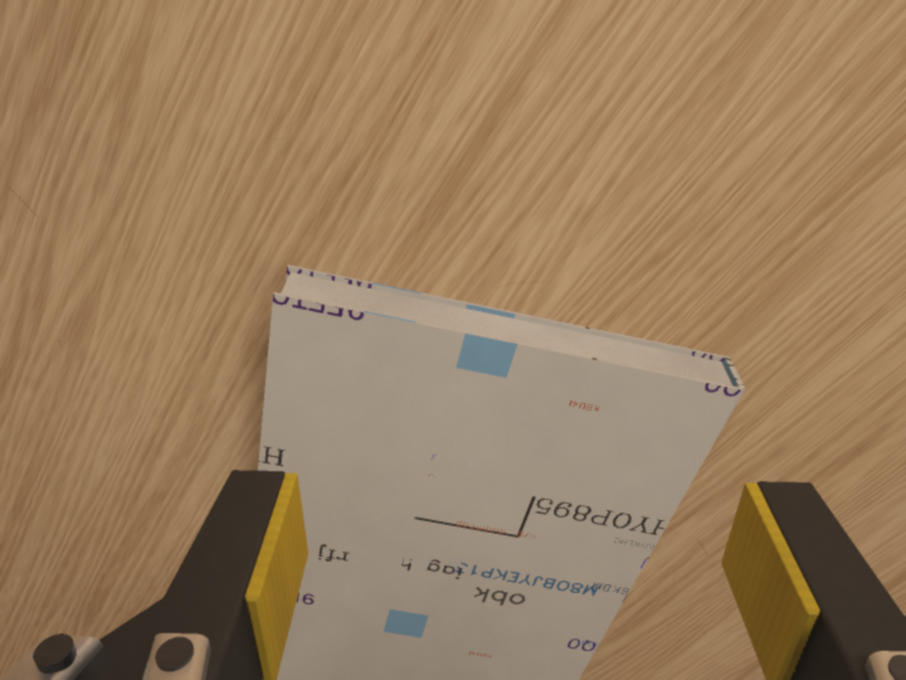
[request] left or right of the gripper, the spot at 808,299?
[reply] Right
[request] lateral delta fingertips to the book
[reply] 0.6cm to the left
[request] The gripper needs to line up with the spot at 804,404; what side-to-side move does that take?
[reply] 11.5cm to the right
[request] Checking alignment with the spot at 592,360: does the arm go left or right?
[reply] Right
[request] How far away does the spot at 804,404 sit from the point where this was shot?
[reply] Roughly 26.0cm
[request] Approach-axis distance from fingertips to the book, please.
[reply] Roughly 10.6cm
